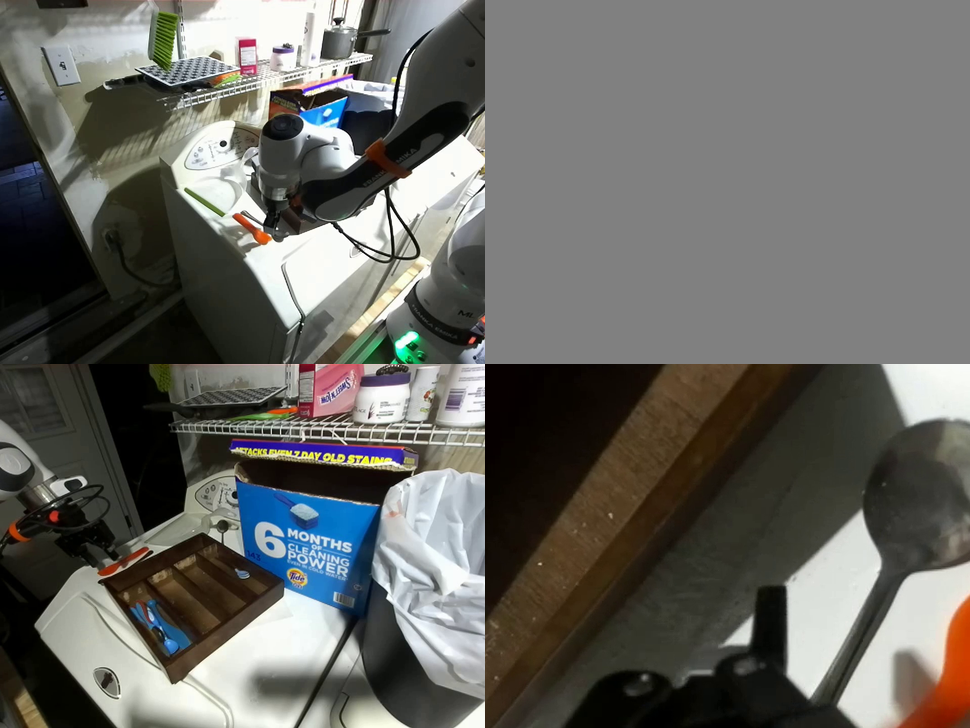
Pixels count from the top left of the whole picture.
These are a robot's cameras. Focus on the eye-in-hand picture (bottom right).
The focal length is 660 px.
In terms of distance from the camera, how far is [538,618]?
10.96 inches

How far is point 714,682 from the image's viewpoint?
120mm

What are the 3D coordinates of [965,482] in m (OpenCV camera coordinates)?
(0.070, -0.019, 0.190)

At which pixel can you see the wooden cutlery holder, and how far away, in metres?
(627, 473), 0.234 metres

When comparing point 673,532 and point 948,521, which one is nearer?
point 948,521

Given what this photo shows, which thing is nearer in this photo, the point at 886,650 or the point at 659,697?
the point at 659,697

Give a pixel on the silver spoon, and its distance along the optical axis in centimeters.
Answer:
[931,495], 19.6 centimeters

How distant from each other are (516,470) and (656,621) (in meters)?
0.077

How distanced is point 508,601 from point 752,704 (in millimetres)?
196

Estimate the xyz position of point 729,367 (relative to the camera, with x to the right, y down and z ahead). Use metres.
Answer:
(0.001, -0.055, 0.204)

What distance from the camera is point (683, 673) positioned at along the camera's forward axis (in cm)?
26.9

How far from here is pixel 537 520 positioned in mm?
260

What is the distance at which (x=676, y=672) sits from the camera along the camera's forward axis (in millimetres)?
270

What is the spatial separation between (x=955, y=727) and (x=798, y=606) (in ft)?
0.218

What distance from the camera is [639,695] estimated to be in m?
0.114

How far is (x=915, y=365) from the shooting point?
0.620ft

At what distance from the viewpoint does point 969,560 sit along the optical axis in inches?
7.94

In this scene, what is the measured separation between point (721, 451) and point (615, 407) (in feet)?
0.230

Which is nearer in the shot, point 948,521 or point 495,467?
point 948,521
